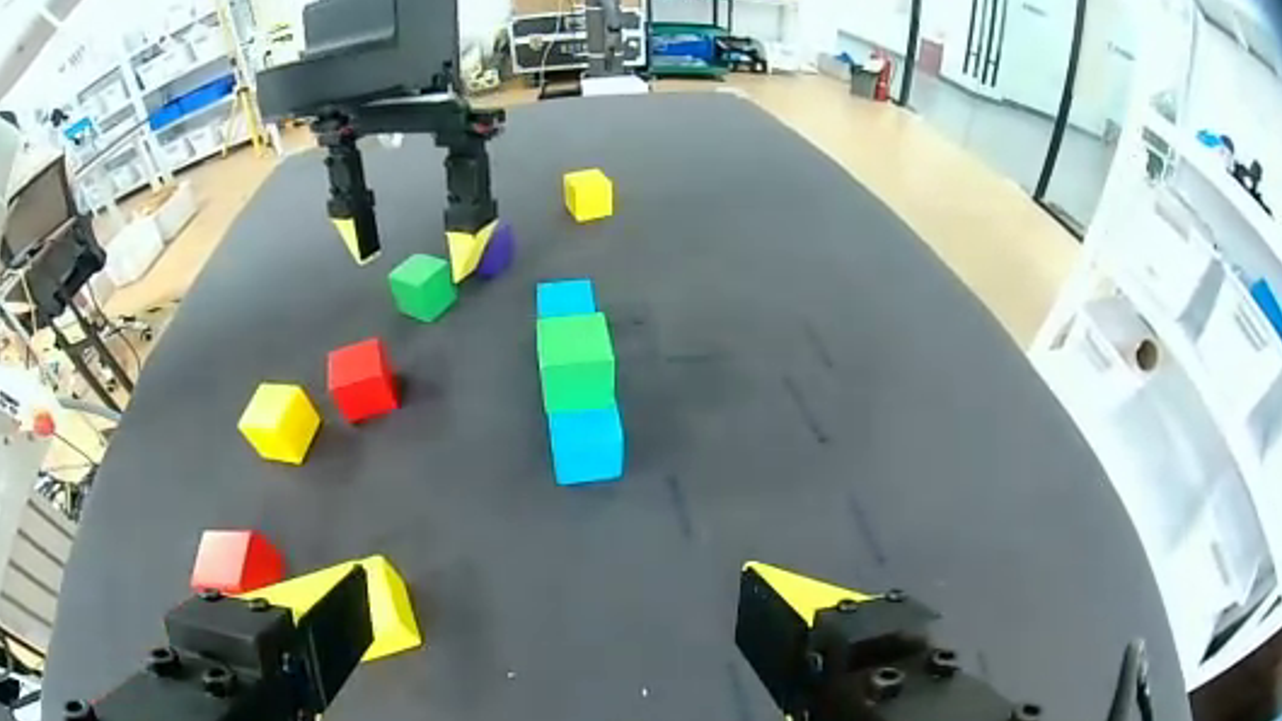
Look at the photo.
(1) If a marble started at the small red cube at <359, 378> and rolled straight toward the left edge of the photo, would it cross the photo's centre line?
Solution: no
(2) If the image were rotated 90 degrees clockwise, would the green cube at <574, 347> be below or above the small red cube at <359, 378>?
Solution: below
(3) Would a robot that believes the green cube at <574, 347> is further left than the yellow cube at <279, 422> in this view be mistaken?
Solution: yes
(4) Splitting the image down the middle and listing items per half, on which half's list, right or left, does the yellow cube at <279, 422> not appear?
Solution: right
